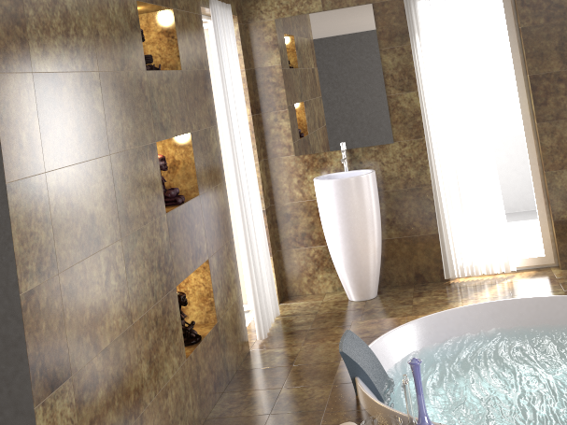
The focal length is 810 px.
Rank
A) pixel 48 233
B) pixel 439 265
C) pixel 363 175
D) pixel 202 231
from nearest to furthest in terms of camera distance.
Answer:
pixel 48 233
pixel 202 231
pixel 363 175
pixel 439 265

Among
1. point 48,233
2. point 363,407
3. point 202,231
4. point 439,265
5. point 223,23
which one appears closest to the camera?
point 48,233

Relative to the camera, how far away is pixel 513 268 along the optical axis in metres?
6.17

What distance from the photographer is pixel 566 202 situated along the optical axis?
6.02 m

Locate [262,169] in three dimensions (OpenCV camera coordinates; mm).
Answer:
(-158, -334, 6298)

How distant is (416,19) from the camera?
234 inches

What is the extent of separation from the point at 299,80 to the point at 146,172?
8.57 ft

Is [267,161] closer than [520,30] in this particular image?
No

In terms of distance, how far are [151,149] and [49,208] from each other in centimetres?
111

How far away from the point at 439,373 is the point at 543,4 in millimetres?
2960

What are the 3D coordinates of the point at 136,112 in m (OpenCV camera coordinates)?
(-0.69, -0.47, 3.79)

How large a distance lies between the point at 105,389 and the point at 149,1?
194 centimetres

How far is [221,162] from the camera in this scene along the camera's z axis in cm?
516

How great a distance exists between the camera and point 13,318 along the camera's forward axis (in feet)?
8.82

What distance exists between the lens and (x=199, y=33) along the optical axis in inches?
195

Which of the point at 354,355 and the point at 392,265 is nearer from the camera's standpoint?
the point at 354,355

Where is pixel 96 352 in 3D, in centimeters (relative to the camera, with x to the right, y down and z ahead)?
(-70, 51, 319)

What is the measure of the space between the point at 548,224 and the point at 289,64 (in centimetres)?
228

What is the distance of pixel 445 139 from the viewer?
6.05 metres

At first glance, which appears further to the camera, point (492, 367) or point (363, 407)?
point (492, 367)

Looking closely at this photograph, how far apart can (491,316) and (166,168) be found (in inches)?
80.3

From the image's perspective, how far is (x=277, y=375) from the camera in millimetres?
4848

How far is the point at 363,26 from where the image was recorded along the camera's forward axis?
604cm
